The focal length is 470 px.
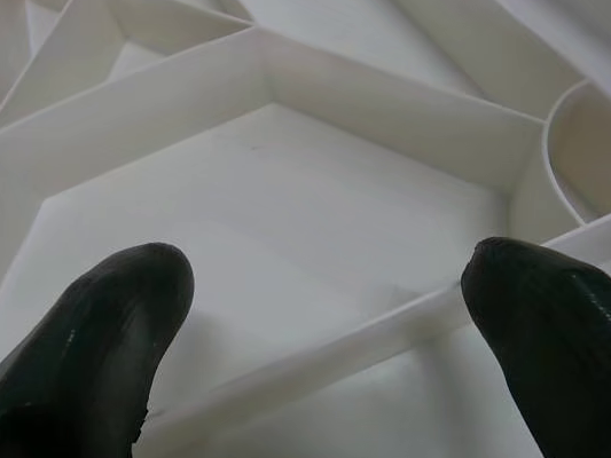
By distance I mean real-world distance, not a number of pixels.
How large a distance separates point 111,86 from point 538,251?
0.143m

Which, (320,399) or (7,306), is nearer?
(320,399)

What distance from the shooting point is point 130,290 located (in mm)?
73

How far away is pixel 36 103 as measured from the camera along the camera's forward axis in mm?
162

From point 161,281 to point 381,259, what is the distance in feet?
0.237

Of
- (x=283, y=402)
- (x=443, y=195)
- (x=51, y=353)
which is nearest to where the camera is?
(x=51, y=353)

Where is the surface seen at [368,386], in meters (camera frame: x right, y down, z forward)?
(0.015, 0.038, 0.111)

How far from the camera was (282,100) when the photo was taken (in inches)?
6.91

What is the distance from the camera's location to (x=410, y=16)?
0.187 metres

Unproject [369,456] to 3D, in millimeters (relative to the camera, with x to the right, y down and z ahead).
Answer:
(15, 53, 108)

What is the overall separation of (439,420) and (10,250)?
0.146m

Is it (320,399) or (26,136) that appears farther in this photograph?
(26,136)

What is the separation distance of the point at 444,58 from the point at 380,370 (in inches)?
4.68

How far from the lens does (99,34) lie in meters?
0.189

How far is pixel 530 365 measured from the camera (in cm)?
7.5

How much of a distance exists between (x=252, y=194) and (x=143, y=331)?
8.8 centimetres

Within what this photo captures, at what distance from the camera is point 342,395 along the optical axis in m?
0.111

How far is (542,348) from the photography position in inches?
2.86

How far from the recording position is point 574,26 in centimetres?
15.9

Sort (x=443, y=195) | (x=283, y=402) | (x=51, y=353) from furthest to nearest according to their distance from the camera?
(x=443, y=195)
(x=283, y=402)
(x=51, y=353)

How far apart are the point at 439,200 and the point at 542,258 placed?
0.224 ft

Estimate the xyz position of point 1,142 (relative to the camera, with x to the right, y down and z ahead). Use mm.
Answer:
(-102, -29, 153)

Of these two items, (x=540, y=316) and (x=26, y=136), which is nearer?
(x=540, y=316)
